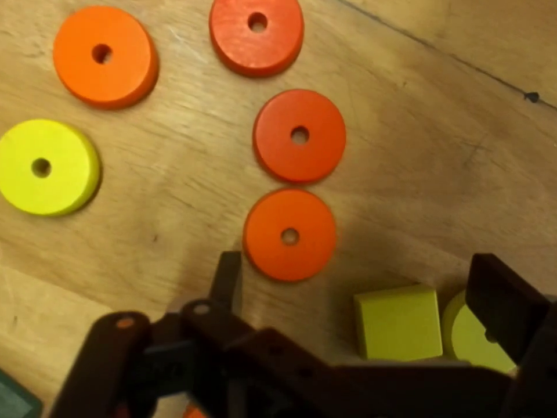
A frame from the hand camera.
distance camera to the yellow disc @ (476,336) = 17.3 centimetres.
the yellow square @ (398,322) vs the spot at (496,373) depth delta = 7.2 centimetres.
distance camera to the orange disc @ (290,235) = 17.0 centimetres.
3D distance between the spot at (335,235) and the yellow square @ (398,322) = 4.2 centimetres.
